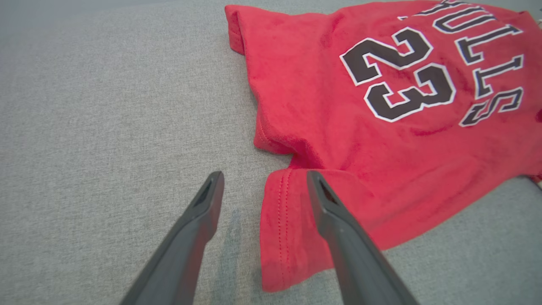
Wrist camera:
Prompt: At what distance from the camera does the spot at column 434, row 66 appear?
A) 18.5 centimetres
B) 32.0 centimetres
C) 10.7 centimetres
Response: A

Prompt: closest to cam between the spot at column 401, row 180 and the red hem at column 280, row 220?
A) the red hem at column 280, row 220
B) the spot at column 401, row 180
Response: A

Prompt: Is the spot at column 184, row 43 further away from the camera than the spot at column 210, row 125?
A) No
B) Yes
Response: B

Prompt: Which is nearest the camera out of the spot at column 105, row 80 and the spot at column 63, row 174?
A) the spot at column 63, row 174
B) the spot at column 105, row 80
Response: A

